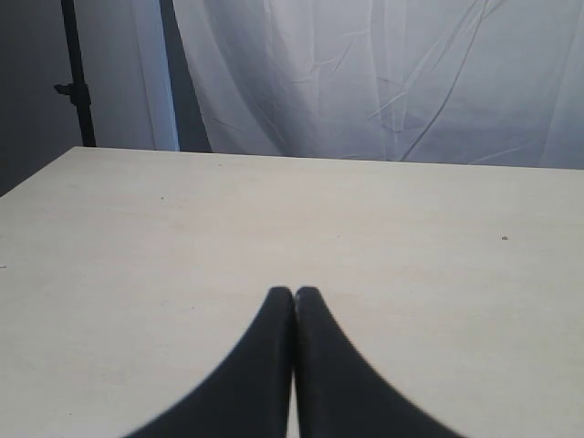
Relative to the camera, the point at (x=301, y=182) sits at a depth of 618 millimetres.
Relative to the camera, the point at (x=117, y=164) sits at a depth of 675 millimetres.
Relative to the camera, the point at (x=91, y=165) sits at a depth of 672 millimetres.
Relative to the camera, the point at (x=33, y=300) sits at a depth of 409 millimetres.
